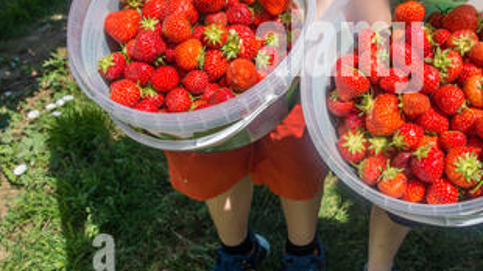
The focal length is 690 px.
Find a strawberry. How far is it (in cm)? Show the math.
Pixel: (463, 167)
Opposite edges: (455, 148), (471, 187)
Size in the image = √((471 − 455)² + (187 − 148)²) = 42 px
Actual size ≈ 3.8 cm
Depth = focal length × actual size ÷ size in the image = 690 × 3.8 ÷ 42 = 62.4 cm
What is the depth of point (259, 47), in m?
0.683
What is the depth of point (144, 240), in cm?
97.7
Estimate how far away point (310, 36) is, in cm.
63.7
